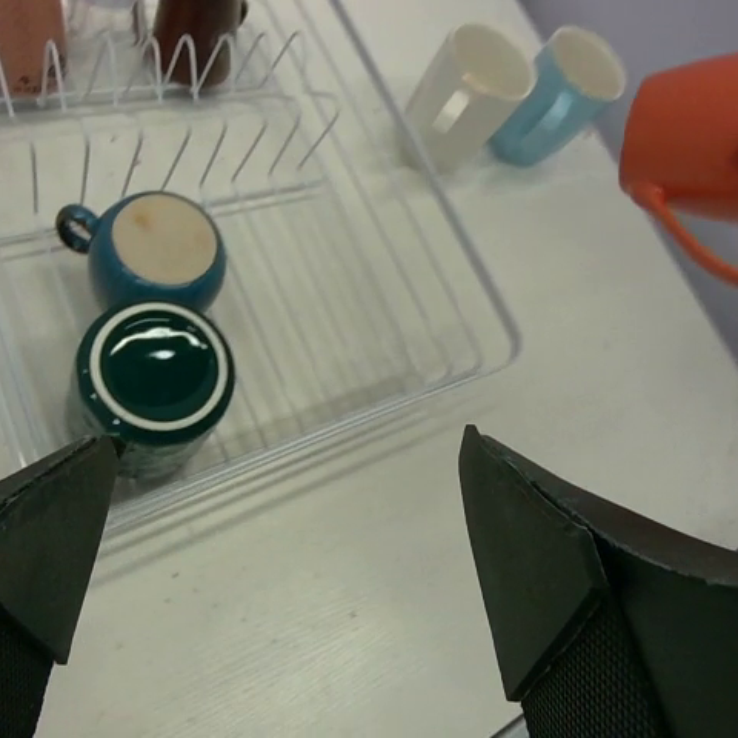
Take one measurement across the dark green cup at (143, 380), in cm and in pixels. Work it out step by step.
Real size ≈ 7.9 cm
Opposite edges: (84, 336), (210, 430)
Size in the image = √((210 − 84)² + (430 − 336)²) = 157 px
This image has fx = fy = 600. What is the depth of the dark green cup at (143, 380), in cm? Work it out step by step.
Depth = focal length × real size / size in the image = 600 × 7.9 / 157 = 30.2 cm
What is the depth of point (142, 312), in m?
0.312
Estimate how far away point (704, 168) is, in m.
0.270
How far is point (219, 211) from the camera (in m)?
0.480
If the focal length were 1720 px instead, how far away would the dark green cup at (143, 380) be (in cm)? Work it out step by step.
Depth = focal length × real size / size in the image = 1720 × 7.9 / 157 = 86.5 cm
